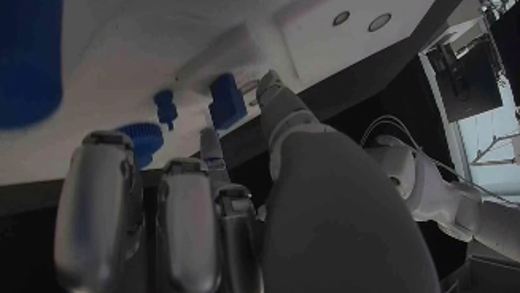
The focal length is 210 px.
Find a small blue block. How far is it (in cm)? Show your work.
Pixel: (228, 105)
Opposite edges: (208, 106), (242, 97)
Span in the image = √((242 − 208)² + (106 − 97)²) = 35 px
True span ≈ 2.3 cm
Depth = focal length × true span / span in the image = 210 × 2.3 / 35 = 13.8 cm
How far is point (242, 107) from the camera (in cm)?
13.4
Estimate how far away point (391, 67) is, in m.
0.360
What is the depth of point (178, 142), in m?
0.239
